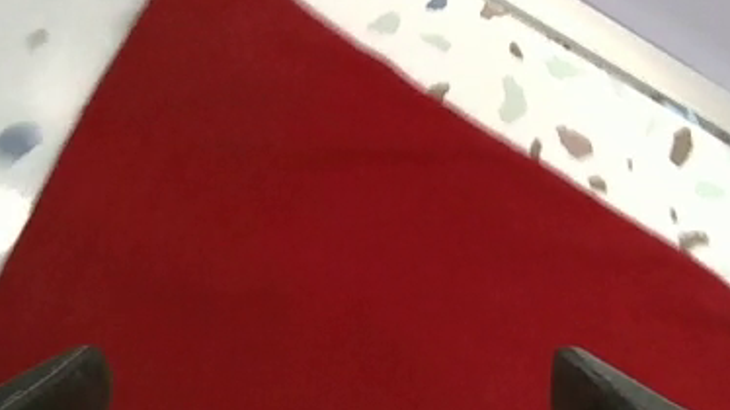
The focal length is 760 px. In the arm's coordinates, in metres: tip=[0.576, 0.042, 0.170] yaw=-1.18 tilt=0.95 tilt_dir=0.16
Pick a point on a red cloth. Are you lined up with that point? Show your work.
Red cloth: at (326, 284)
Spot straight below the gripper: (216, 326)
Offset right in the image ≈ 0.045 m
Offset up in the image ≈ 0.017 m
Image right, in the arm's axes = (cos(yaw), sin(yaw)) = (cos(-1.18), sin(-1.18)) = (0.381, -0.925)
Image up, in the arm's axes = (-sin(yaw), cos(yaw)) = (0.925, 0.381)
Move = offset right × image right + offset up × image up = 0.045 × (0.381, -0.925) + 0.017 × (0.925, 0.381) = (0.033, -0.035) m
Target = tip + move = (0.576, 0.042) + (0.033, -0.035) = (0.609, 0.007) m
Length of the move = √(0.033² + (-0.035)²) = 0.048 m
Lined up (within 0.02 m)? 0.048 ≥ 0.02, so no
